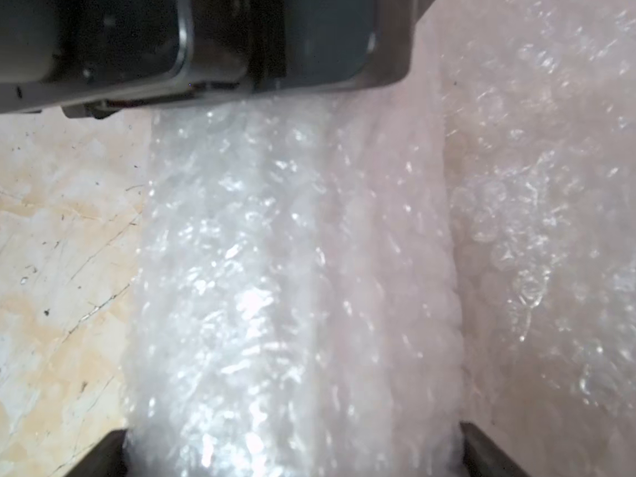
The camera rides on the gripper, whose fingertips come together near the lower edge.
Straight-line range from the fingertips to the bubble wrap located at (x=622, y=88): 7.4 inches.
